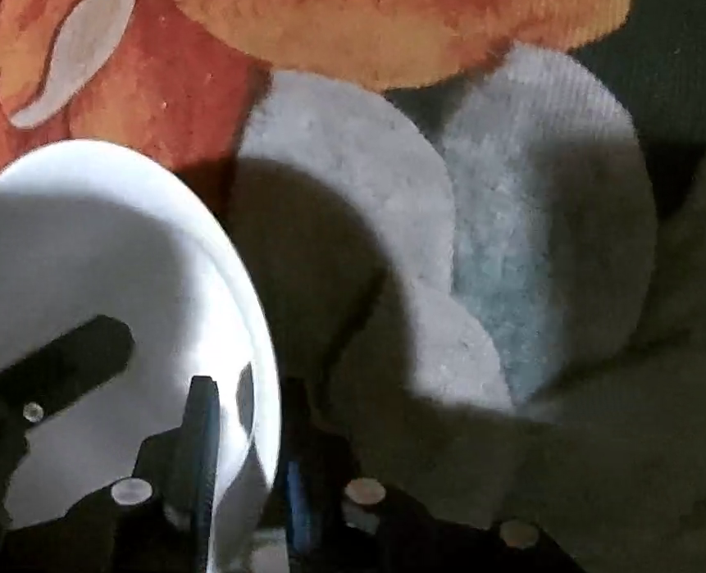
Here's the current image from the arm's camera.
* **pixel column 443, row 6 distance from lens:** 12.5 cm
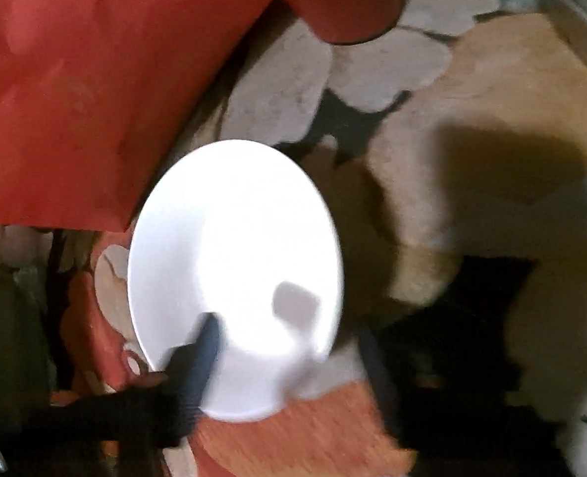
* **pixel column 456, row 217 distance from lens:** 12.0 cm
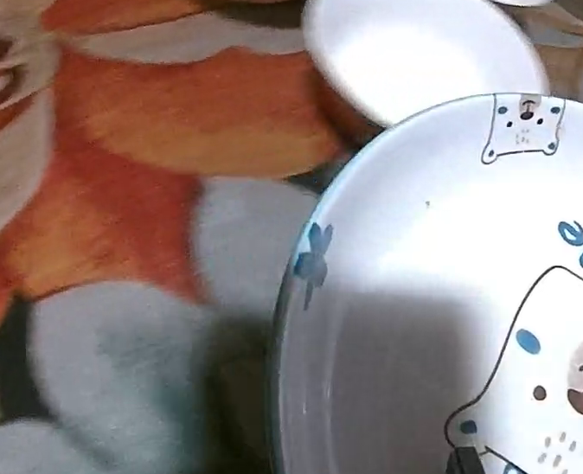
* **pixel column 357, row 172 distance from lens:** 12.3 cm
